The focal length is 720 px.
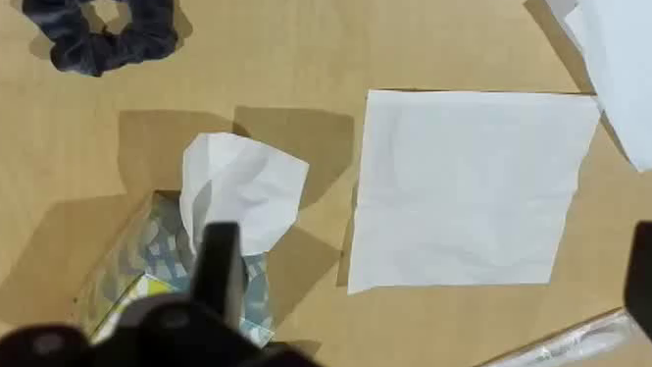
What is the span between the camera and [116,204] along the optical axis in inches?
23.47

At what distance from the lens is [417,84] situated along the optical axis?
1.910ft

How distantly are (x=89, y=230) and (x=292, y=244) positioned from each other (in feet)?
0.577

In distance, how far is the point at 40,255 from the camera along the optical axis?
61.1cm

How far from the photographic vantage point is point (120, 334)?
11.8 cm

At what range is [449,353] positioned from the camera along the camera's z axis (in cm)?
74.1

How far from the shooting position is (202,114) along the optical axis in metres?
0.567

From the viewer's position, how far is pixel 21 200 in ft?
1.906

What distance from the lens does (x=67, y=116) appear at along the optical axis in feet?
1.806

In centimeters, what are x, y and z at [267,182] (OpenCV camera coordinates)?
(-4.3, -0.1, 51.8)

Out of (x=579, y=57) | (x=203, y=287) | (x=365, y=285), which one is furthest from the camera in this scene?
(x=365, y=285)

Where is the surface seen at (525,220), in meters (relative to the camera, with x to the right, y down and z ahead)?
(0.182, 0.034, 0.666)

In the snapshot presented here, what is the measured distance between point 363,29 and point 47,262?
0.333 meters

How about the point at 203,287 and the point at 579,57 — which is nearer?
the point at 203,287

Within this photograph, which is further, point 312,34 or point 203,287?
point 312,34

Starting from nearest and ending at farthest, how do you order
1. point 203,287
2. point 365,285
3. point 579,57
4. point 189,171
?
point 203,287
point 189,171
point 579,57
point 365,285

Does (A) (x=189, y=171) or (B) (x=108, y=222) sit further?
(B) (x=108, y=222)

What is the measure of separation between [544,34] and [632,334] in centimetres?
35.4

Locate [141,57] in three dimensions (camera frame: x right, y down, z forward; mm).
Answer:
(-135, -93, 523)

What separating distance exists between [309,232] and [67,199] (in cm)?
20.8

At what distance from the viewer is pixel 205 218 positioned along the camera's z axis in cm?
53.8

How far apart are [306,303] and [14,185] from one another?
28.0 cm

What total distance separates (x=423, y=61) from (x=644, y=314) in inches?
17.09
